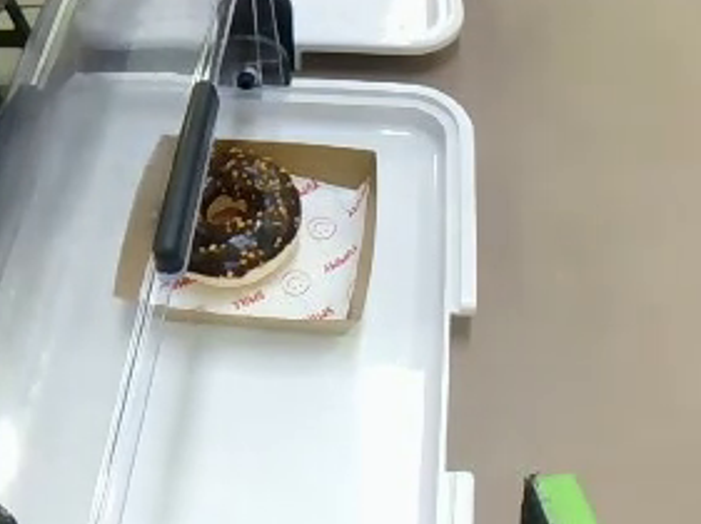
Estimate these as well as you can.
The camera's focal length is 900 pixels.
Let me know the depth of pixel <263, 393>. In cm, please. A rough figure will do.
51 centimetres

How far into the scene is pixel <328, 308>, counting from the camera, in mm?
535 millimetres

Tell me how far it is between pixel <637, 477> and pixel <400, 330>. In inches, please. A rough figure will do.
6 inches

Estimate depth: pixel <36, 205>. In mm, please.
561 millimetres

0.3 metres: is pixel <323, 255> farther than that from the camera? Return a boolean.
true

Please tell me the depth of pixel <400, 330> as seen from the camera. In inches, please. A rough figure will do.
21 inches

